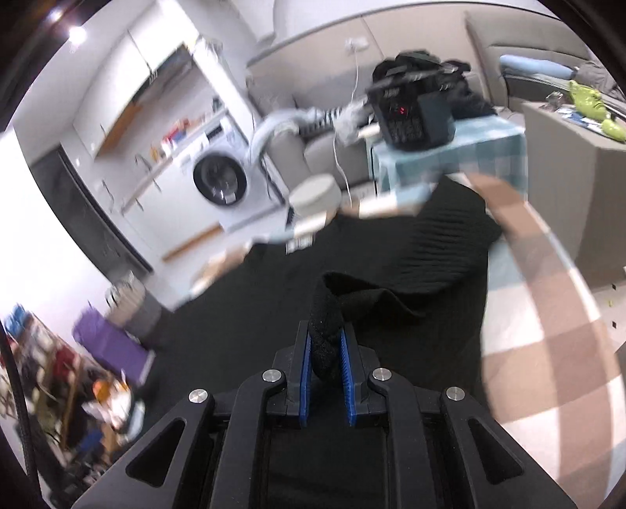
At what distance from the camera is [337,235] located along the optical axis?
392 millimetres

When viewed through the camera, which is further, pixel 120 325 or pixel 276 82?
pixel 276 82

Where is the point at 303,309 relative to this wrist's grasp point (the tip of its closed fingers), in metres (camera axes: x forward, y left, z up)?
(0.178, 0.025, -0.018)

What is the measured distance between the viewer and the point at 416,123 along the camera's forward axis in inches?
26.78

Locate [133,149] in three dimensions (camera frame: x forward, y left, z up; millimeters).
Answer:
(2227, 2612, 1639)

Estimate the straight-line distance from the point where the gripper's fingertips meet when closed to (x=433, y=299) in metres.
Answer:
0.144

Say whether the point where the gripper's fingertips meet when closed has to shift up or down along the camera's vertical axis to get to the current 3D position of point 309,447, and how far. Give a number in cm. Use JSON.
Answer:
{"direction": "down", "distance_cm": 12.7}

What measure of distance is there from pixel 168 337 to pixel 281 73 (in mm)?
2485

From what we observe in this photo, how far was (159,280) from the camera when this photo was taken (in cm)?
250.0

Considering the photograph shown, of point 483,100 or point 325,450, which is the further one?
point 483,100

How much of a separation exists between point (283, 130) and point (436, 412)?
1724 millimetres

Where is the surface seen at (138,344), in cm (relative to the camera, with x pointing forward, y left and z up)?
(128.7, 132.6, -55.4)

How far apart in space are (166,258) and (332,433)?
11.103 feet

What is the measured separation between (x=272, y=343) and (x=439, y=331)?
196 millimetres

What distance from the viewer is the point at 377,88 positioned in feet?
2.164

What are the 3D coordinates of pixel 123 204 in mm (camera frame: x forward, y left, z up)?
(2232, 2579, 816)

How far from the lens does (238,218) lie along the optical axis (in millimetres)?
2224

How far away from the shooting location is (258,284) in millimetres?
393

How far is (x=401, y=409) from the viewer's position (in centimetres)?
6.2

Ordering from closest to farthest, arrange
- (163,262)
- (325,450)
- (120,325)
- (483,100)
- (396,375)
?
1. (396,375)
2. (325,450)
3. (483,100)
4. (120,325)
5. (163,262)

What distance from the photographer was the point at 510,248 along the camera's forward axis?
233 mm

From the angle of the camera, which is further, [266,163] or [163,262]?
[163,262]

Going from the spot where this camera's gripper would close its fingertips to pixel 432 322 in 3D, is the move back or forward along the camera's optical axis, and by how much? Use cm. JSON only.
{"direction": "forward", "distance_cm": 7.8}

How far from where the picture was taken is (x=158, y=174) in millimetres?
1945

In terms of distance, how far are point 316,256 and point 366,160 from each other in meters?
1.334

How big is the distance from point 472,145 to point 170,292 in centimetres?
262.7

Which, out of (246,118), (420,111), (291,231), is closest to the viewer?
(291,231)
